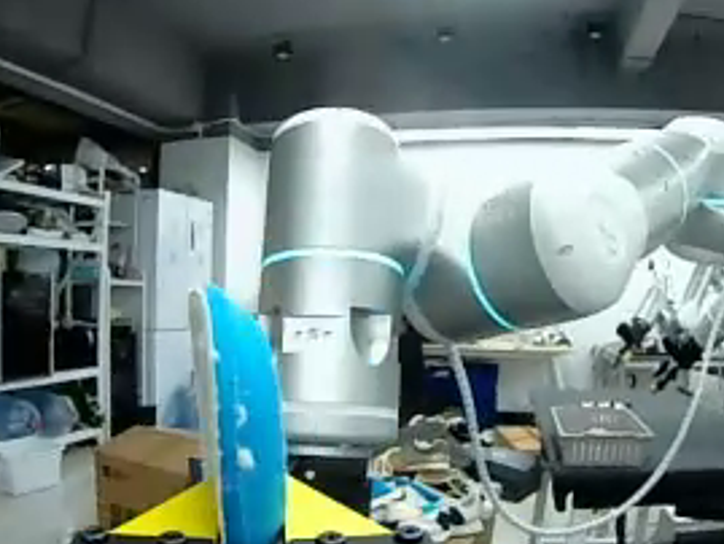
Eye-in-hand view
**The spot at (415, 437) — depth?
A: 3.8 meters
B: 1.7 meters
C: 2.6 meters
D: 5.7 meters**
B

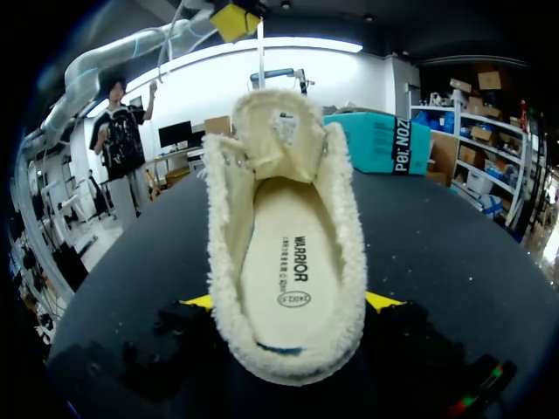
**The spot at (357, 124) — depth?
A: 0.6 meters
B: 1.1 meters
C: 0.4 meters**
C

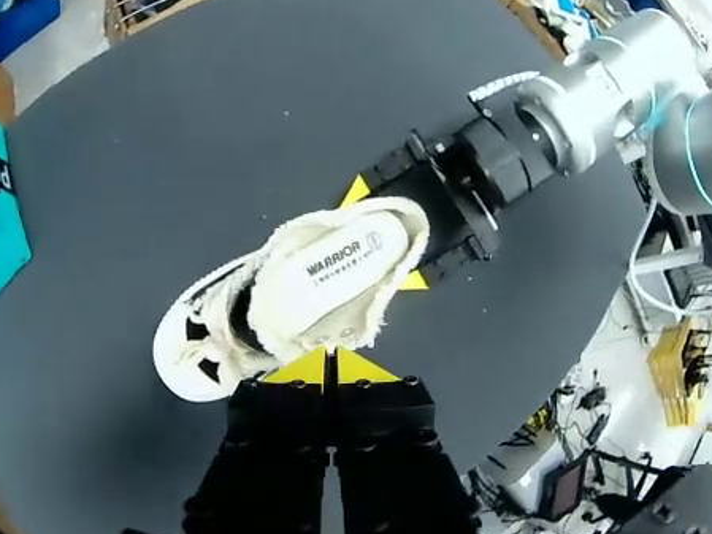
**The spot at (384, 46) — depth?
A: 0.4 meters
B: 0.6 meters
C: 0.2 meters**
A

